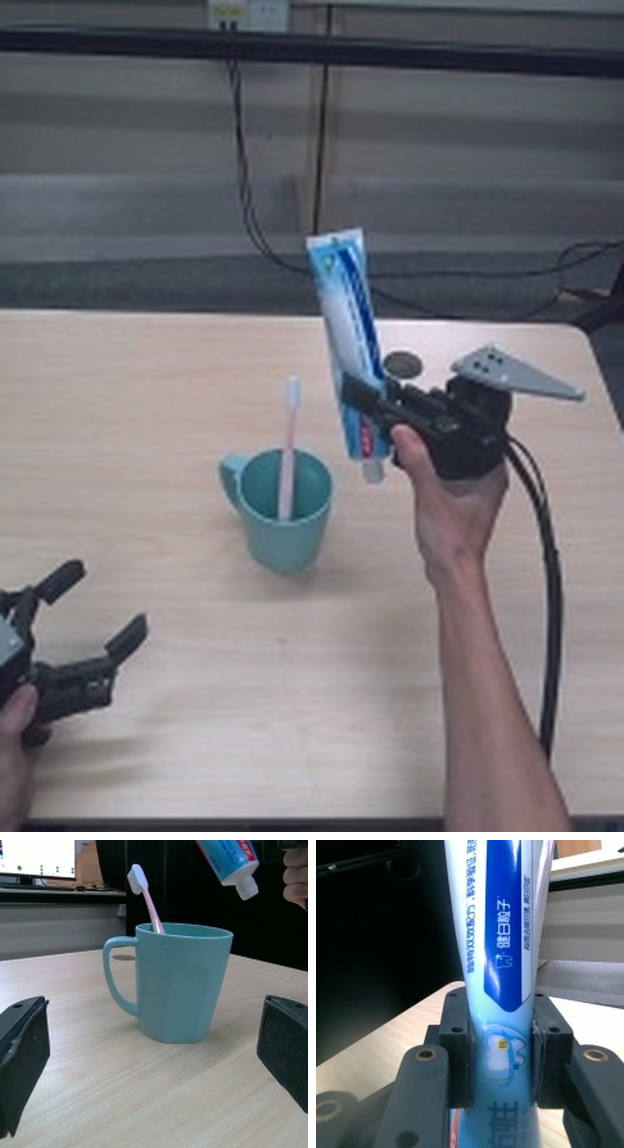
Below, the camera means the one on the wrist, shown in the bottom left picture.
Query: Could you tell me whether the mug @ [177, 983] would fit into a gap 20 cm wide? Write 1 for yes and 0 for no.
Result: 1
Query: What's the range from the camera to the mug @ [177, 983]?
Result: 23.3 cm.
